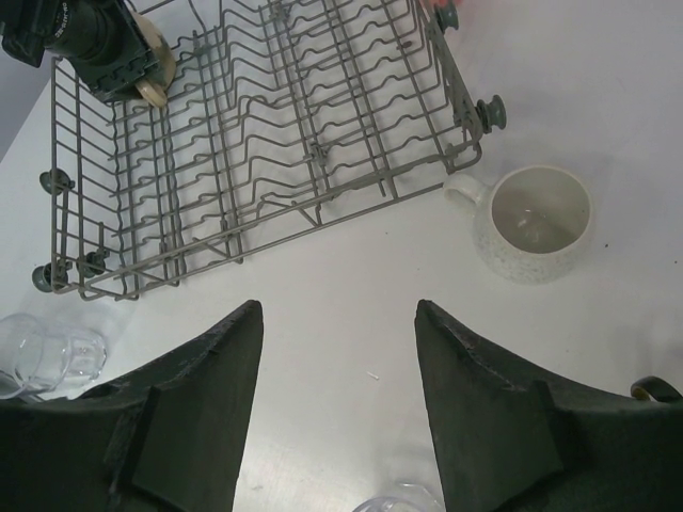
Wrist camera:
Q1. distance camera the white mug seen at column 531, row 224
[cm]
A1. 39.9

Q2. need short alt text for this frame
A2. Gripper view of a dish rack, a mug and glassware on a white table.

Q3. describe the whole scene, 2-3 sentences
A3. A grey wire dish rack with small wheels sits across the upper part of a white surface, with a dark device at its top left corner. A pale speckled mug is to the right of the rack, and a clear glass lies at the left. Two dark gripper fingers reach in from the bottom, with part of another clear item between them.

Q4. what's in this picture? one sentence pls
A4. A grey wire dish rack, a pale speckled mug and some clear glassware on a white surface, with dark gripper fingers at the bottom edge.

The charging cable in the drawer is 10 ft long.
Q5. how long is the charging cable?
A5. 10 ft

Q6. Compute the norm of the vector from the white mug seen at column 531, row 224 to the spot at column 180, row 306. [cm]
A6. 38.7

